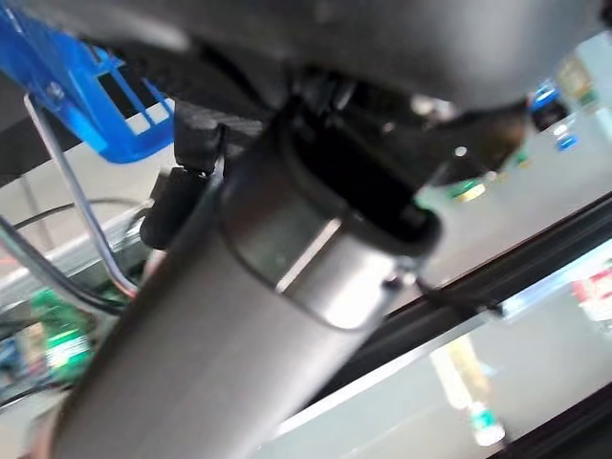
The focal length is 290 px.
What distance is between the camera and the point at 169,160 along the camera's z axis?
60.4 centimetres

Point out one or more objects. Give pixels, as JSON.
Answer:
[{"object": "handle wire", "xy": [89, 217]}]
